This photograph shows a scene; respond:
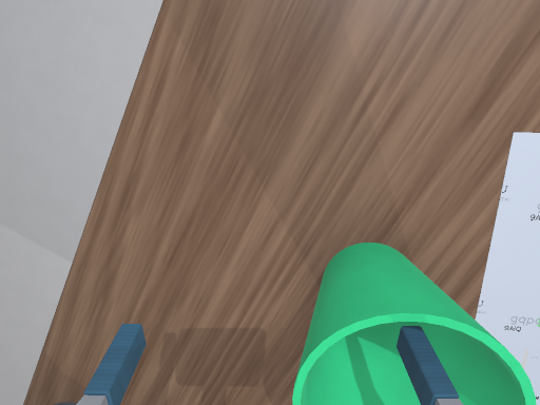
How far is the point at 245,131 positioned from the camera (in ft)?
0.603

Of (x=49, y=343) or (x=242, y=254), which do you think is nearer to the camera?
(x=242, y=254)

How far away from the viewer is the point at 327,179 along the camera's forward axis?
18.4cm

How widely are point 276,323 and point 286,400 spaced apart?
0.207 feet

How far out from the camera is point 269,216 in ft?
0.639

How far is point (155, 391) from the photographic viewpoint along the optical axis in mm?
244

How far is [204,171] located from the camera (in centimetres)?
19.3

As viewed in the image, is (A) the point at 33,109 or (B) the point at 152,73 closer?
(B) the point at 152,73

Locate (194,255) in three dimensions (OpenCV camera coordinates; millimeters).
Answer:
(-49, 35, 209)

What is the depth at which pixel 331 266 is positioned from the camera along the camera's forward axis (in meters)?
0.181

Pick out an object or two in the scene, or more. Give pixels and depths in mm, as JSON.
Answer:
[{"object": "cup", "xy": [372, 354], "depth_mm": 178}]

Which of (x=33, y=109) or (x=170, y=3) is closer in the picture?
(x=170, y=3)

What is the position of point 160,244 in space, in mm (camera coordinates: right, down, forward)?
(-72, 27, 211)

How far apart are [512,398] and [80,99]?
46.48 inches

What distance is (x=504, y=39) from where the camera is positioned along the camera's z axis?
0.154 metres

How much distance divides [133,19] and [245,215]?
3.175 ft

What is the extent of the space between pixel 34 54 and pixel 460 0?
1217 millimetres

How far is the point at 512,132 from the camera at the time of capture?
164mm
